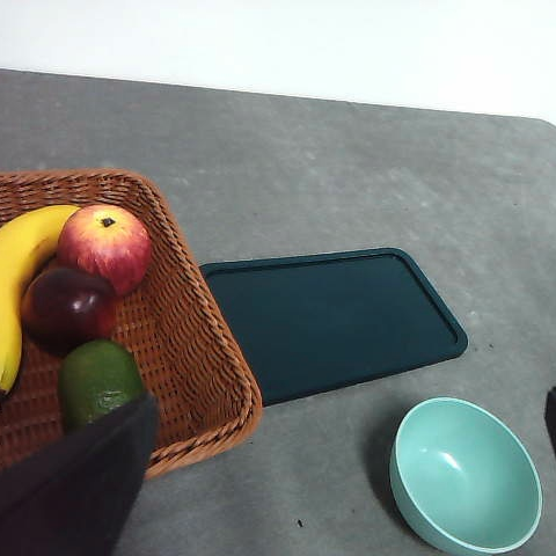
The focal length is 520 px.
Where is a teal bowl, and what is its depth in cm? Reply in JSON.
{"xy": [466, 474], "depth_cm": 44.7}
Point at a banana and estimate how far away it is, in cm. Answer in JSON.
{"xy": [5, 295], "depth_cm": 37.5}
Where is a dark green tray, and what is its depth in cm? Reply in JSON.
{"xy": [329, 317], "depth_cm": 53.5}
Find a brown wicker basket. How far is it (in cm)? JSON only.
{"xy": [195, 335], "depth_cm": 41.1}
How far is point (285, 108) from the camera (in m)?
0.825
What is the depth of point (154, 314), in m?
0.450
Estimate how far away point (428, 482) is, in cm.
43.6
